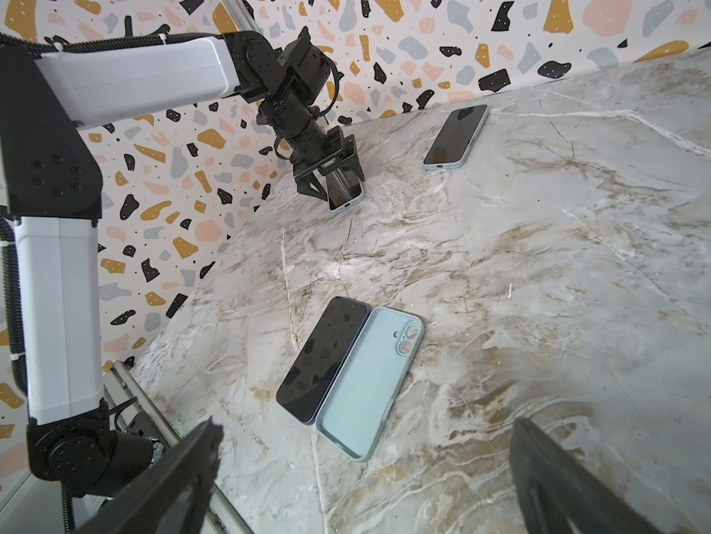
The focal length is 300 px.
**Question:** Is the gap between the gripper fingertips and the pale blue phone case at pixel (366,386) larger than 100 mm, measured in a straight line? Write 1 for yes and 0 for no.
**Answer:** 1

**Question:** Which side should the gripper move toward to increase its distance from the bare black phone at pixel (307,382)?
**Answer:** right

